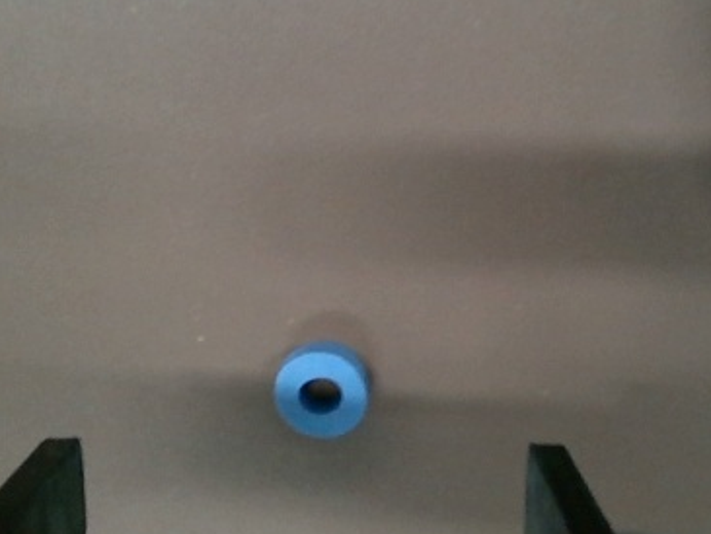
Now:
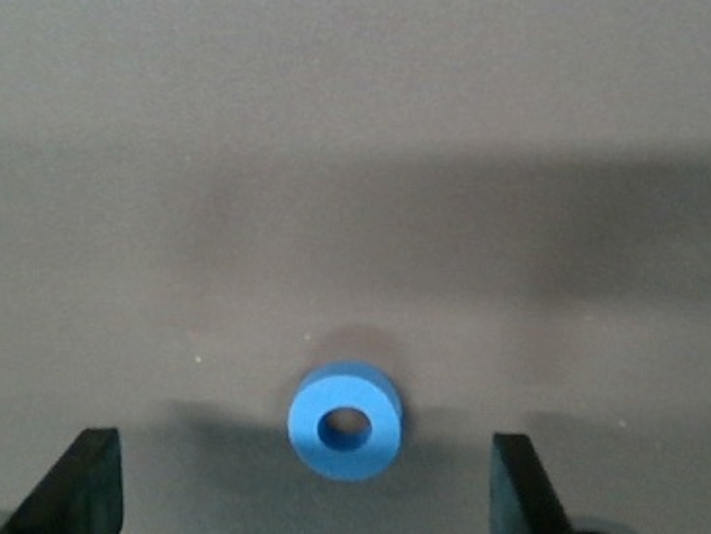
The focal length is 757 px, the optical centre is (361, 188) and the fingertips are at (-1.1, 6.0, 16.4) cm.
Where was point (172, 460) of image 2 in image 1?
[175, 422]
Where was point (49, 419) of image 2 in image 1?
[74, 388]
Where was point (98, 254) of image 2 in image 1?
[117, 248]
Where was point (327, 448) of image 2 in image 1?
[305, 411]
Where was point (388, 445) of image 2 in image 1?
[356, 409]
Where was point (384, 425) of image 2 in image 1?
[353, 393]
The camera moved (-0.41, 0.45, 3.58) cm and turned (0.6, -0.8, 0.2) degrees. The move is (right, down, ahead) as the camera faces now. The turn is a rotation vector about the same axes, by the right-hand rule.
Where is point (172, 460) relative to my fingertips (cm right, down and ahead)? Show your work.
Same point in image 1: (175, 422)
Lens distortion: small
Corrected for the turn = (175, 422) rotated by (-0.6, 0.8, -0.2) degrees = (186, 431)
Disparity in y = 431 − 460 = -29 px
Pixels from centre = 431 − 188 = 243 px
Depth = (focal length × move down − pixels from centre × move ahead) ÷ disparity = (757 × 0.45 − 243 × 3.58) ÷ (-29) = (340.65 − 869.94) ÷ (-29) = -529.29 ÷ (-29) = 18.3 cm
Right of the camera = (x − centre x) × depth ÷ focal length = (172 − 361) × 18.3 ÷ 757 = -4.6 cm
Down from the camera = (y − centre y) × depth ÷ focal length = (460 − 188) × 18.3 ÷ 757 = 6.6 cm
Offset = (right, down, depth) − fingertips = (-4.6, 6.6, 18.3) − (-1.1, 6.0, 16.4) = (-3.5, 0.6, 1.9) cm
Between the fingers? no
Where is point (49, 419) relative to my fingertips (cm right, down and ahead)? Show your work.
Same point in image 1: (74, 388)
Lens distortion: small
Corrected for the turn = (74, 388) rotated by (-0.6, 0.8, -0.2) degrees = (86, 396)
Disparity in x = 86 − 49 = 37 px
Pixels from centre = 86 − 361 = -275 px
Depth = (focal length × move right − pixels from centre × move ahead) ÷ disparity = (757 × (-0.41) − (-275) × 3.58) ÷ 37 = (-310.37 − (-984.5)) ÷ 37 = 674.13 ÷ 37 = 18.2 cm
Right of the camera = (x − centre x) × depth ÷ focal length = (49 − 361) × 18.2 ÷ 757 = -7.5 cm
Down from the camera = (y − centre y) × depth ÷ focal length = (419 − 188) × 18.2 ÷ 757 = 5.6 cm
Offset = (right, down, depth) − fingertips = (-7.5, 5.6, 18.2) − (-1.1, 6.0, 16.4) = (-6.4, -0.4, 1.8) cm
Between the fingers? no
